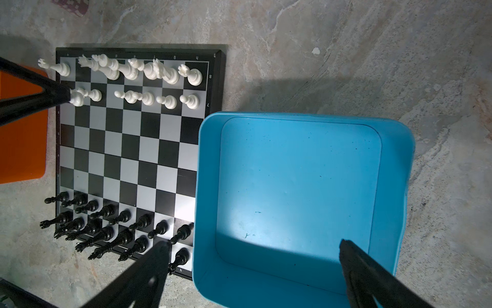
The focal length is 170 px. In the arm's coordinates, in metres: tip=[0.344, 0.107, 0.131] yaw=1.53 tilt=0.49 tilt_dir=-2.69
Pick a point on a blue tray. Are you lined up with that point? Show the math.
Blue tray: pixel (301, 186)
Where the gripper would land: (275, 191)
Gap right in the picture ≈ 0.030 m
Gap up in the picture ≈ 0.007 m
Picture right, in the arm's axes = (cos(yaw), sin(yaw)) = (cos(1.53), sin(1.53)) = (0.041, 0.999)
Picture up, in the arm's axes = (-sin(yaw), cos(yaw)) = (-0.999, 0.041)
Move = gap right × picture right + gap up × picture up = 0.030 × (0.041, 0.999) + 0.007 × (-0.999, 0.041) = (-0.006, 0.030) m
Target = tip + move = (0.344, 0.107) + (-0.006, 0.030) = (0.338, 0.137) m
Distance to move = √((-0.006)² + 0.030²) = 0.031 m
Lined up (within 0.02 m)? 0.031 ≥ 0.02, so no
